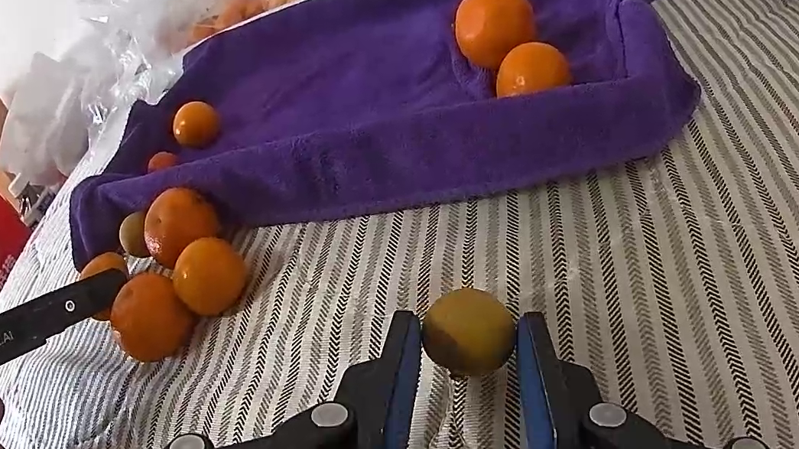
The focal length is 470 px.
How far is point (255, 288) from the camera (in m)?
0.19
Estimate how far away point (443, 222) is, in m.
0.18
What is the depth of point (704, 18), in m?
0.24
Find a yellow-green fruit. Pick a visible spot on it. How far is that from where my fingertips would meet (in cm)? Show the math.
Where the fingertips would meet: pixel (472, 336), depth ≈ 12.9 cm
Yellow-green fruit: pixel (469, 333), depth ≈ 11.1 cm
Forward = object depth - fingertip depth = 11.1 - 12.9 = -1.8 cm
Right of the fingertips ≈ -0.1 cm
Down from the fingertips ≈ -0.6 cm
Distance = √(forward² + right² + down²) = √((-1.8)² + (-0.1)² + (-0.6)²) = 1.9 cm
